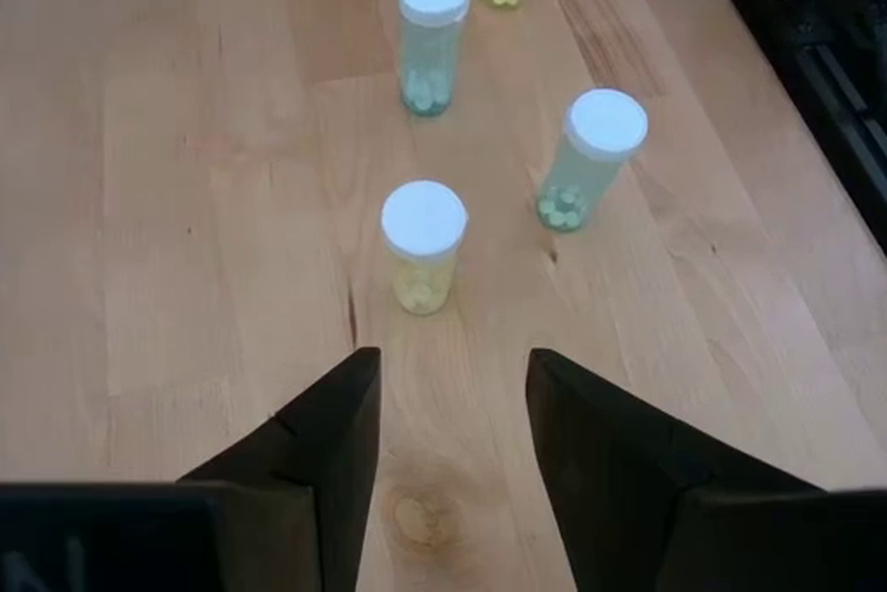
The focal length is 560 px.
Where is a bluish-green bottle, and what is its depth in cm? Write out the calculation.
Position in the image: (433, 40)
Edge pixels: (401, 41), (459, 41)
Apparent size = 459 - 401 = 58 px
Physical size ≈ 2.4 cm
Distance = focal length × physical size / apparent size = 560 × 2.4 / 58 = 23.2 cm
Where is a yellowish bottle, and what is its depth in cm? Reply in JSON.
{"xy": [424, 243], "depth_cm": 17.8}
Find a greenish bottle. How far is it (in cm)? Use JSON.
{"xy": [594, 155], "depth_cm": 19.6}
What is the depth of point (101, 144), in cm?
26.7
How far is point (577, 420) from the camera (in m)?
0.080
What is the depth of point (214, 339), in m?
0.230
